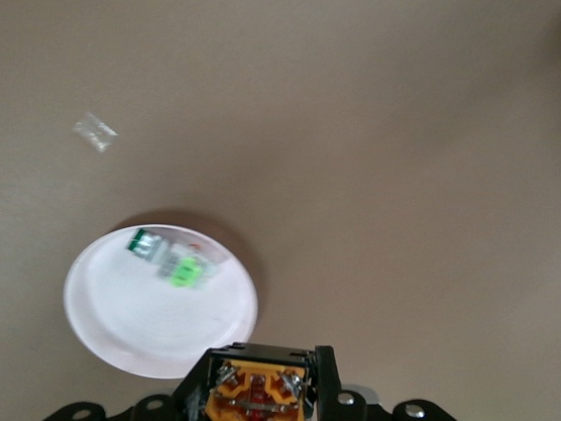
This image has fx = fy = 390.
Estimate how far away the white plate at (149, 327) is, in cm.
41.2
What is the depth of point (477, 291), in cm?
44.6
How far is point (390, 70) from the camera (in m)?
0.341
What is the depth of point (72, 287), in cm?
37.9
